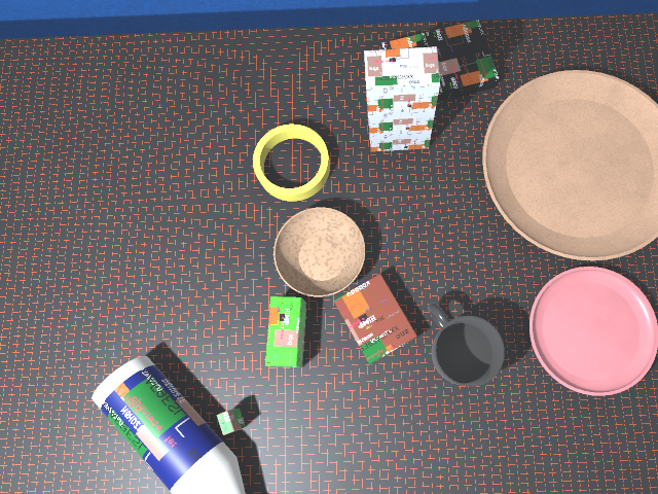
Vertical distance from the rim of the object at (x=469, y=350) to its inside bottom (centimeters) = 5.7 cm
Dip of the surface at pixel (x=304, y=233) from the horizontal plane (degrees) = 47 deg
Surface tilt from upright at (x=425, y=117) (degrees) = 0 deg
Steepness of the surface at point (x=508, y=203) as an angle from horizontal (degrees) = 27 deg
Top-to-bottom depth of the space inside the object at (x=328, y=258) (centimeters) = 3.3 cm
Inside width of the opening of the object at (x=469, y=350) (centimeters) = 7.1 cm
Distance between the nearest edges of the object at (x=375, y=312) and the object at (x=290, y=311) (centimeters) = 3.5 cm
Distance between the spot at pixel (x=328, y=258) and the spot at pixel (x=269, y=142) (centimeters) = 16.5 cm
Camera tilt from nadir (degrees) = 14 deg
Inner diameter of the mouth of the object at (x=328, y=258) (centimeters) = 10.3 cm
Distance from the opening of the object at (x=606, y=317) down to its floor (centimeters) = 1.0 cm
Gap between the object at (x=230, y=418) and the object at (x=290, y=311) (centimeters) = 6.0 cm
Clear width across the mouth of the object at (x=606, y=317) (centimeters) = 14.2 cm
